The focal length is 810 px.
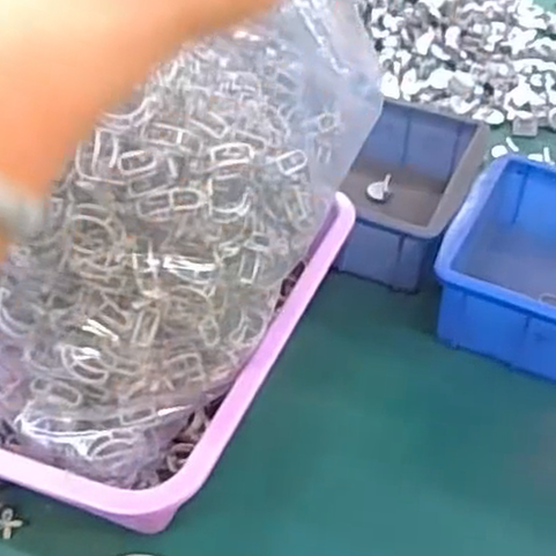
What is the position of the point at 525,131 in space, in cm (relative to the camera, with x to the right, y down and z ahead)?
(25.1, -14.9, 80.2)

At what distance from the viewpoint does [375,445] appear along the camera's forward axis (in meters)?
0.544

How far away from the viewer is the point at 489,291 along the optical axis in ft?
1.819

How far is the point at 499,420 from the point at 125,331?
0.948 ft

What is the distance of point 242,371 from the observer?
18.53 inches

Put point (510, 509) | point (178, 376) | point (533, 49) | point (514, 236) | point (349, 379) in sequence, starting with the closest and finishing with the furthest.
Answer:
point (178, 376) → point (510, 509) → point (349, 379) → point (514, 236) → point (533, 49)

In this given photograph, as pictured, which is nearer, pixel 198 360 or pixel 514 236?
pixel 198 360

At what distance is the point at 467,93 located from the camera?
82.7 centimetres

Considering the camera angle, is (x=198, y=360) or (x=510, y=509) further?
(x=510, y=509)

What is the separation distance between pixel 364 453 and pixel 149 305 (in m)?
0.207

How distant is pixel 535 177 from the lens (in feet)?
2.166

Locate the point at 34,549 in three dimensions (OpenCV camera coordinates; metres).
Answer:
(-0.137, 0.154, 0.476)

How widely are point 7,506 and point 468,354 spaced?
1.072 ft

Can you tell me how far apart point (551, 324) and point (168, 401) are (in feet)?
0.870

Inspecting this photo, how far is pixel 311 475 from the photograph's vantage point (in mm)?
524

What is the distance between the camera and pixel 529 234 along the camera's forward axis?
689 millimetres

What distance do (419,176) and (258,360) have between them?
12.54 inches

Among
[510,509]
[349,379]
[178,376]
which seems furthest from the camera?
[349,379]

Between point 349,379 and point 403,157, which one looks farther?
point 403,157

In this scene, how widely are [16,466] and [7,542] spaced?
73mm

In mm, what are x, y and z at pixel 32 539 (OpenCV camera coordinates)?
(-139, 150, 481)

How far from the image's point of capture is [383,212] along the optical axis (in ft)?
2.412

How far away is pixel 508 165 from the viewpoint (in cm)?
66.2
